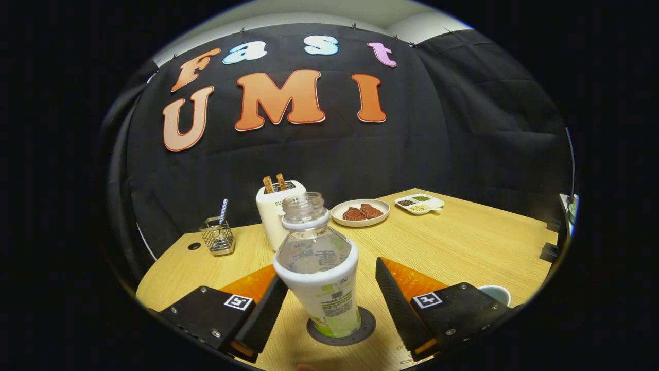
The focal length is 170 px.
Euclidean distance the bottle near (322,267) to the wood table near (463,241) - 369 mm
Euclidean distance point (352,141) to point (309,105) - 239 mm
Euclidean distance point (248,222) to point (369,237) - 443 mm
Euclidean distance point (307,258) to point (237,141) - 571 mm
